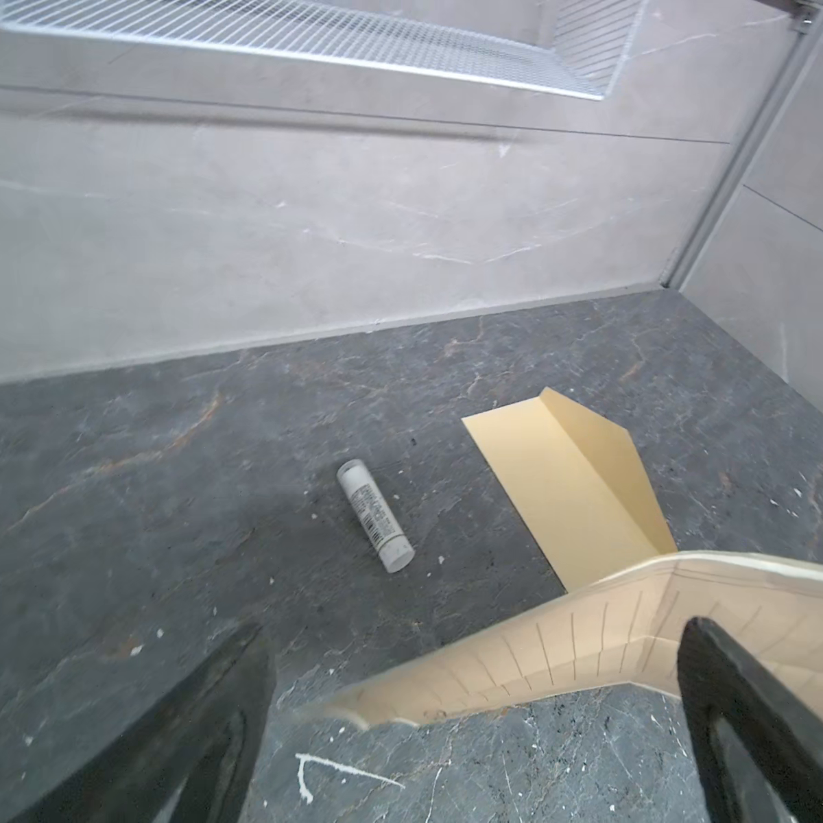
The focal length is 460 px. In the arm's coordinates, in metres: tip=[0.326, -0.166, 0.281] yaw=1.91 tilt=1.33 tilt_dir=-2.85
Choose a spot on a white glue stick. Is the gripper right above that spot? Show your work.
White glue stick: at (393, 546)
Spot straight below the gripper: below the picture
Gap right in the picture ~ -0.021 m
Gap up in the picture ~ 0.165 m
Picture right, in the arm's axes = (cos(yaw), sin(yaw)) = (cos(1.91), sin(1.91)) = (-0.333, 0.943)
Picture up, in the arm's axes = (-sin(yaw), cos(yaw)) = (-0.943, -0.333)
Move = gap right * picture right + gap up * picture up = -0.021 * (-0.333, 0.943) + 0.165 * (-0.943, -0.333) = (-0.149, -0.075) m
Target = tip + move = (0.326, -0.166) + (-0.149, -0.075) = (0.177, -0.241) m
Distance to move = sqrt((-0.149)**2 + (-0.075)**2) = 0.167 m
Lined up (within 0.02 m)? 0.167 >= 0.02, so no
